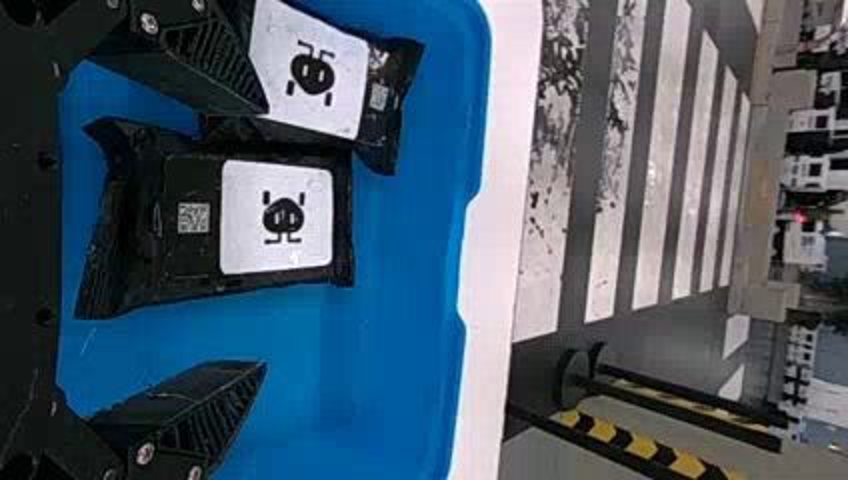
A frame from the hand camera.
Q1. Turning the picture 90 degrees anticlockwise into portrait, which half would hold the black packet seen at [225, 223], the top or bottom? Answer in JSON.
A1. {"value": "bottom"}

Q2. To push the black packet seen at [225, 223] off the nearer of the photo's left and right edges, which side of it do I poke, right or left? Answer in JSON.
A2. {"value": "right"}

